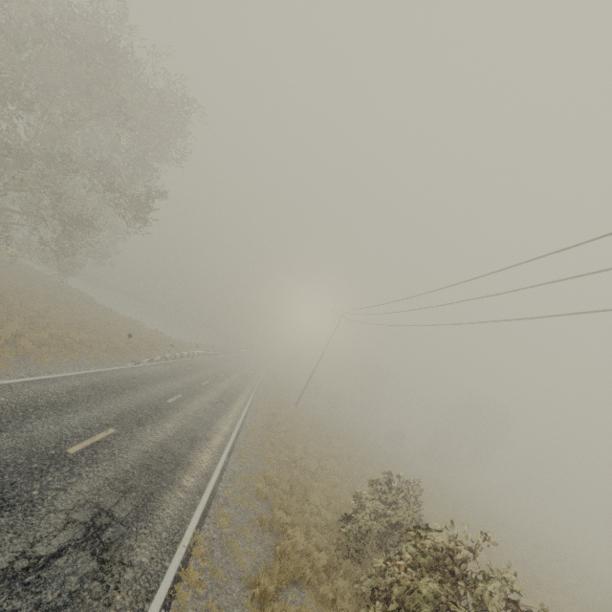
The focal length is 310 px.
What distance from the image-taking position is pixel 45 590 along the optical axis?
4574 millimetres

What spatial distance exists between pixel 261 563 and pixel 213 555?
1369 millimetres

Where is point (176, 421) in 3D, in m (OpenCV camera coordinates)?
(-5.61, 4.99, 13.26)

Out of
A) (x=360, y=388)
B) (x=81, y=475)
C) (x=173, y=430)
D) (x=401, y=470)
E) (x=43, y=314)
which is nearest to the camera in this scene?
(x=81, y=475)

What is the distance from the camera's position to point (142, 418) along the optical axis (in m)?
11.8

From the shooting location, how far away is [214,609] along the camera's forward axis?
5.81 meters

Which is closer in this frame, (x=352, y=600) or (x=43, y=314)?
(x=352, y=600)

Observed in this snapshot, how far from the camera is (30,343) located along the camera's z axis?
12.4 m

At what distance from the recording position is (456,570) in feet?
20.3

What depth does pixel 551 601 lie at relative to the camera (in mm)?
15562

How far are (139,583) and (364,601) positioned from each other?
6.03 metres

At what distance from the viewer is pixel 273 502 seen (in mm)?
10570

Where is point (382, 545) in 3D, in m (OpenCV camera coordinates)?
(2.55, 7.94, 10.15)

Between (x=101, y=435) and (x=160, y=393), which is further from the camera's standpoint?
(x=160, y=393)

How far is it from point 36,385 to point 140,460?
4.78 metres

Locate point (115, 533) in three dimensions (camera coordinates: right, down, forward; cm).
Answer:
(-386, 460, 619)

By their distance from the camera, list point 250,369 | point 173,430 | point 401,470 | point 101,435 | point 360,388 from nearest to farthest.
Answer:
point 101,435 → point 173,430 → point 401,470 → point 250,369 → point 360,388

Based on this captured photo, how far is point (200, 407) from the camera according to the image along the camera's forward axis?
1678 centimetres

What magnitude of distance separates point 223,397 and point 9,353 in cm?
1230

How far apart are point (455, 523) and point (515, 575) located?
55.6 ft

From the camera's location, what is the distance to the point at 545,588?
1683 centimetres

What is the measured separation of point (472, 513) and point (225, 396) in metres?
24.2

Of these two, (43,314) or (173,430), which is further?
(43,314)
